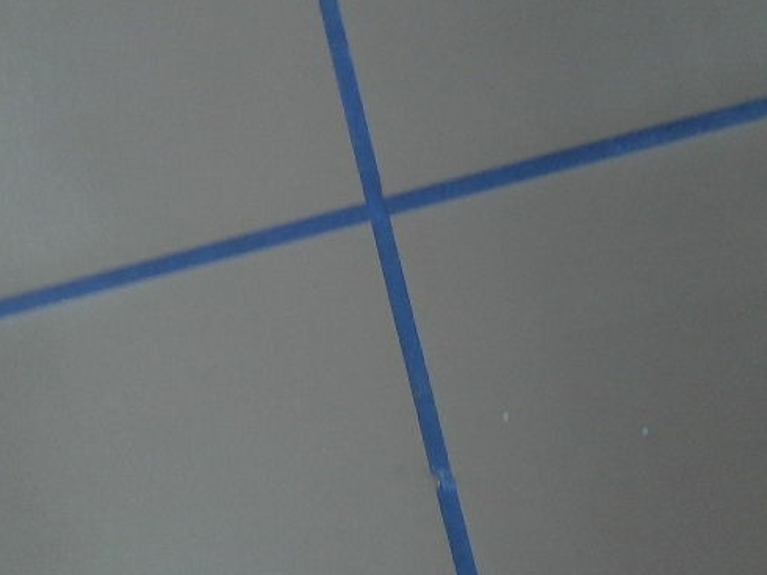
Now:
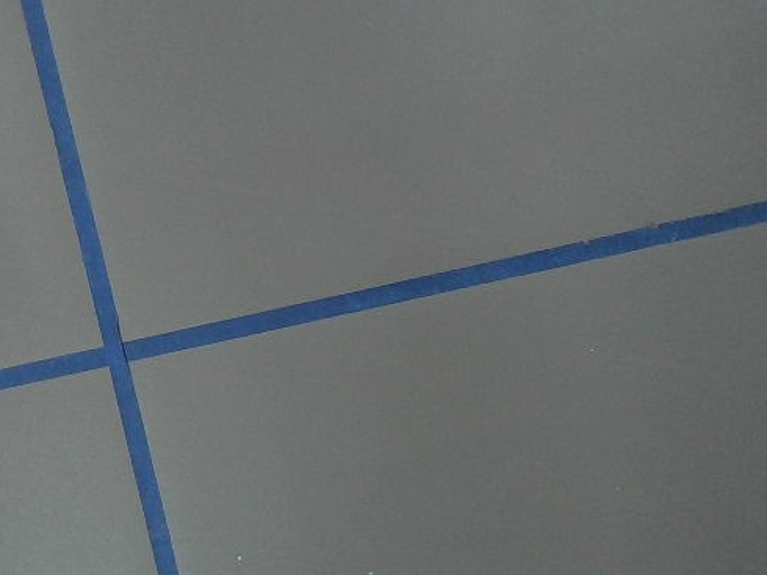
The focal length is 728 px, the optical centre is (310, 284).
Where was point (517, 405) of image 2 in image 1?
out of view
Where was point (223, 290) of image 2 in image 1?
[481, 142]
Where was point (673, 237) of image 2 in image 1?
out of view
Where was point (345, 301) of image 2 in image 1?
[605, 147]
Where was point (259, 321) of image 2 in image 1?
[518, 171]
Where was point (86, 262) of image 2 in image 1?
[347, 123]
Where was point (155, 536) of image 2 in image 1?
[418, 393]
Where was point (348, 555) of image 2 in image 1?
[621, 409]
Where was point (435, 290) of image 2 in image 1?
[699, 131]
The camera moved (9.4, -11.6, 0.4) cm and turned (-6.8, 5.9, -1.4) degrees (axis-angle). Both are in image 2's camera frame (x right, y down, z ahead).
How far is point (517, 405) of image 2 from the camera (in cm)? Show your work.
Match in image 1: out of view, so can't triangulate
Depth by eye ≈ 36.0 cm
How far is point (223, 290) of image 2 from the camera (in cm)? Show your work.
Match in image 1: (481, 142)
Lens distortion: small
Corrected for the turn = (481, 142) rotated by (6.8, -5.9, 1.4) degrees = (412, 57)
Shift in y = 57 - 290 = -233 px
Pixels from centre = 57 - 284 = -227 px
Depth = (focal length * move down - pixels from centre * move ahead) / shift = (728 * (-11.6) - (-227) * 0.4) / (-233) = (-8444.8 - (-90.8)) / (-233) = -8354 / (-233) = 35.9 cm
